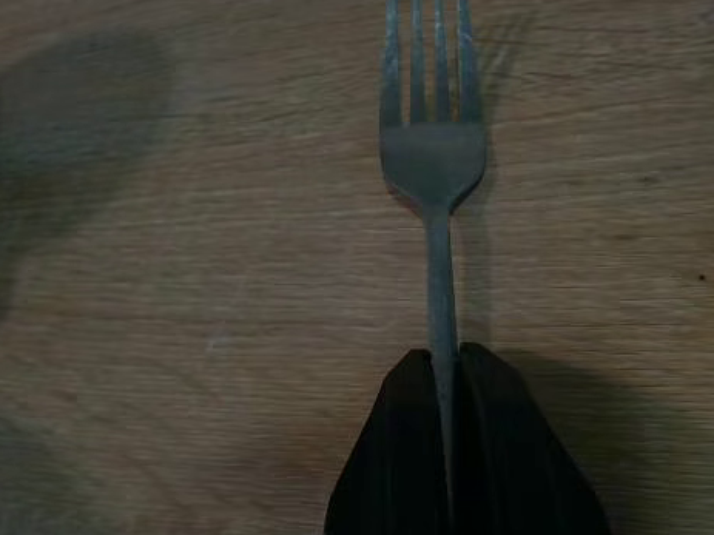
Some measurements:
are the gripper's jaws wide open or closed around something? closed, or nearly so
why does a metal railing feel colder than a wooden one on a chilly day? metal conducts heat away from your hand faster than wood does.
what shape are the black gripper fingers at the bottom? they're wedge-shaped, getting narrower toward the tips.
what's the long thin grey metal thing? it's a fork with four tines.
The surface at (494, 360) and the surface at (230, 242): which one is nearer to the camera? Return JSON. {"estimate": "surface at (494, 360)"}
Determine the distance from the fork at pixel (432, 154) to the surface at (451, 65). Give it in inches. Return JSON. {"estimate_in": 1.0}
